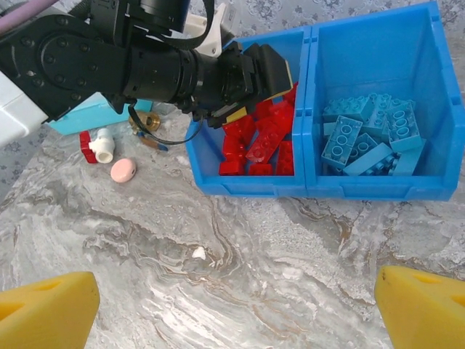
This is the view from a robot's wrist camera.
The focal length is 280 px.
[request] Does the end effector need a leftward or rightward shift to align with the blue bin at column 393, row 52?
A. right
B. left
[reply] A
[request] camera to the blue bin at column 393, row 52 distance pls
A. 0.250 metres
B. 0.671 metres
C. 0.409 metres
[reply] C
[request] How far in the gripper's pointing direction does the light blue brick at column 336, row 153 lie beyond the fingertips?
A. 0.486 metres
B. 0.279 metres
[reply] B
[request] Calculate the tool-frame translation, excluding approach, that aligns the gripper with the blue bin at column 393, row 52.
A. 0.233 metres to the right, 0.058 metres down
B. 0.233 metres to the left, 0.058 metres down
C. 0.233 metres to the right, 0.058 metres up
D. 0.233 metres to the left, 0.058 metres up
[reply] C
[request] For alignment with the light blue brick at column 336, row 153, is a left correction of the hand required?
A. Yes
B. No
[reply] B
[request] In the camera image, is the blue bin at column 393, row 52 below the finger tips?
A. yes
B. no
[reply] B
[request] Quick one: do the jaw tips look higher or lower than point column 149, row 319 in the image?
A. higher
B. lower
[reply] A
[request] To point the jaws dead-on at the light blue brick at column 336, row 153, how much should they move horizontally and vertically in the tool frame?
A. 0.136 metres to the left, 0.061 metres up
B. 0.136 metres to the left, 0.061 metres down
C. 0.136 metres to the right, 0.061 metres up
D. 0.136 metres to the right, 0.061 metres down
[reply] D
